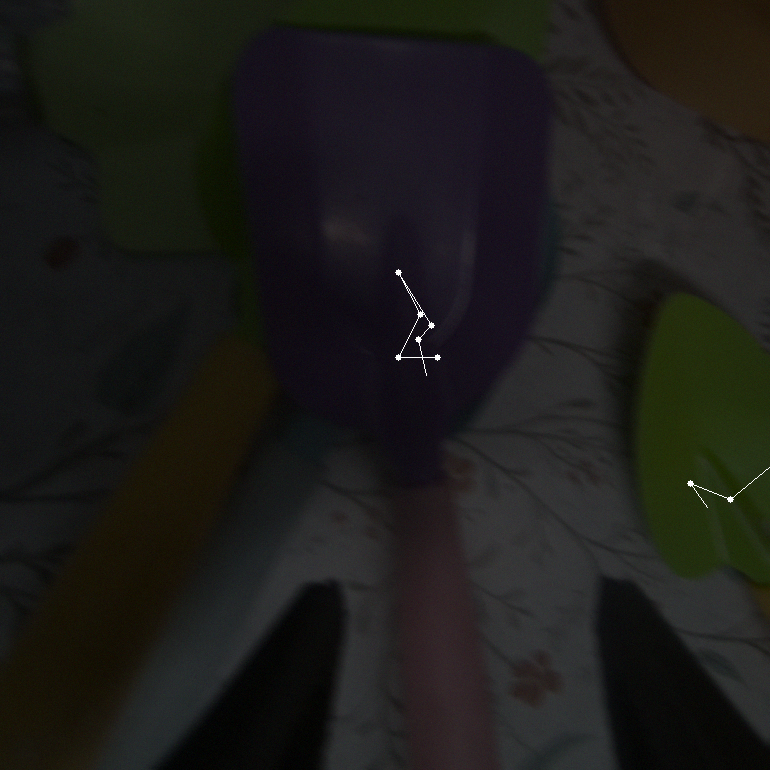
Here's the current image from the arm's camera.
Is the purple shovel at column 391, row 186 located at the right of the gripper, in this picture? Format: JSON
{"answer": false}
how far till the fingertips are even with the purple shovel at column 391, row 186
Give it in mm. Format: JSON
{"answer_mm": 41}
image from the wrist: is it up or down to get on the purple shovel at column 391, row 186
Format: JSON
{"answer": "up"}
